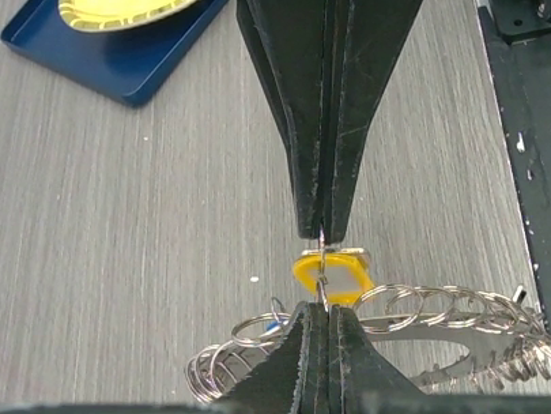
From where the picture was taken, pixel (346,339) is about 110 millimeters away.
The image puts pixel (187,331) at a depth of 386 millimeters.
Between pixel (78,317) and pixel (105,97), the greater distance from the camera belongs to pixel (105,97).
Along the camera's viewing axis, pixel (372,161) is 395 millimeters out.
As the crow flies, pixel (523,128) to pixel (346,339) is 312 millimeters.
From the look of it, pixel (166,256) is 420 millimeters from the camera.
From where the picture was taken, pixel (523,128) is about 365 millimeters away.
